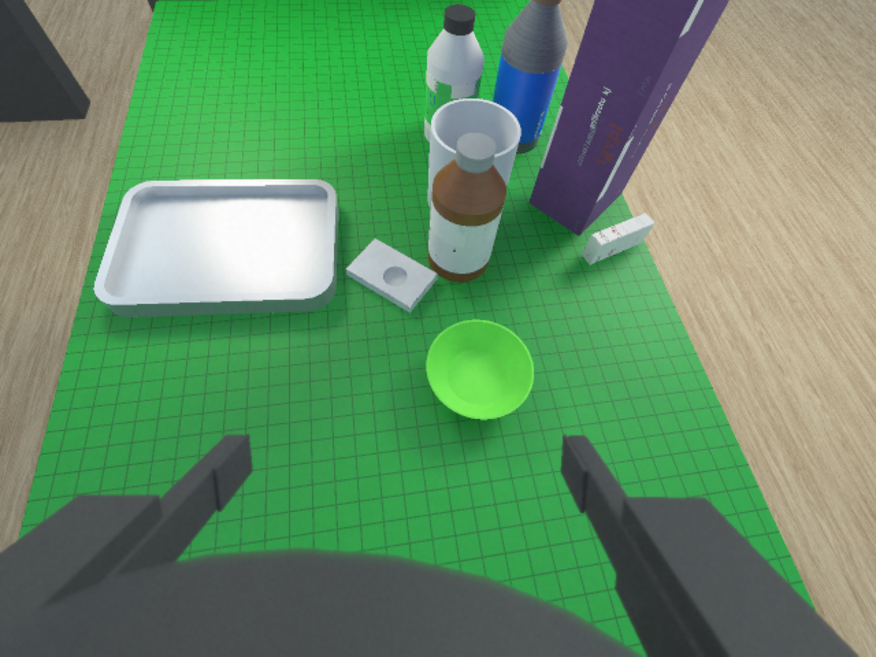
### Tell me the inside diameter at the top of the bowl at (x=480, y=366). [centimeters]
8.7 cm

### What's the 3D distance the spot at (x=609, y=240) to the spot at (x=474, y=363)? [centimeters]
18.4 cm

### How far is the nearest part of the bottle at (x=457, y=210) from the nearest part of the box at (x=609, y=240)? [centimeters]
9.8 cm

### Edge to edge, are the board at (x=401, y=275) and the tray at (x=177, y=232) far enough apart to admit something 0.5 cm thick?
Yes

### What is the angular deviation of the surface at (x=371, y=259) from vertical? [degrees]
90°

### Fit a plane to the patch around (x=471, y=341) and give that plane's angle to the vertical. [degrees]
46°

